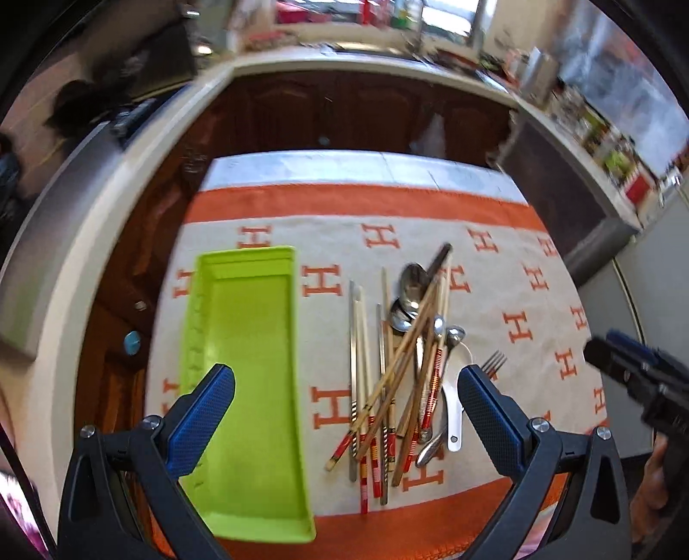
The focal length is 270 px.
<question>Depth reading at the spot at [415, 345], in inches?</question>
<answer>11.1 in.</answer>
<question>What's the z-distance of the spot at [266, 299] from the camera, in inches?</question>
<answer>11.9 in.</answer>
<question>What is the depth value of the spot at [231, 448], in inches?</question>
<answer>8.6 in.</answer>
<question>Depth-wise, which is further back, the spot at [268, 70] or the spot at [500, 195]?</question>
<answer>The spot at [268, 70].</answer>
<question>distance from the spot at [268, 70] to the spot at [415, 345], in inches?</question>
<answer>35.8 in.</answer>
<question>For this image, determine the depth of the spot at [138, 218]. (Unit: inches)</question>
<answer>13.2 in.</answer>
